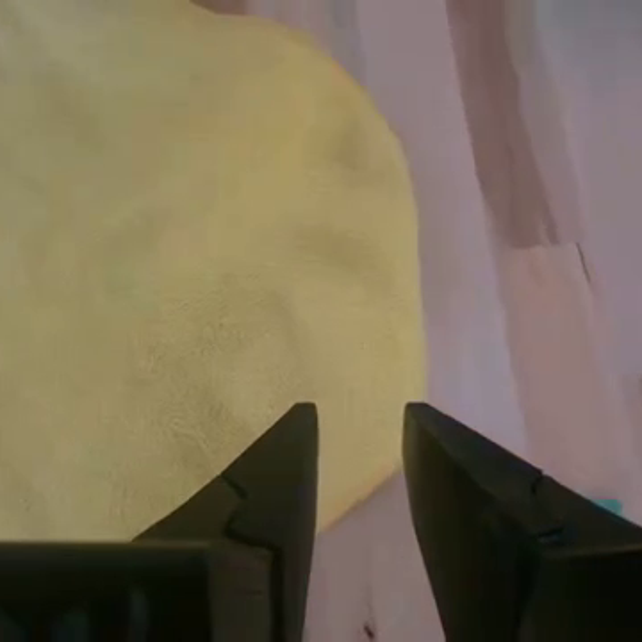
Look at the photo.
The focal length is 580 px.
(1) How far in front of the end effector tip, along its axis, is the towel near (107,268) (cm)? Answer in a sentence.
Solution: The fingertips would come level with the towel near (107,268) after a forward move of 14.8 centimetres.
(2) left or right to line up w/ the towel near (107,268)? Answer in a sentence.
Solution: Aligning the TCP with the towel near (107,268) requires a shift to the left.
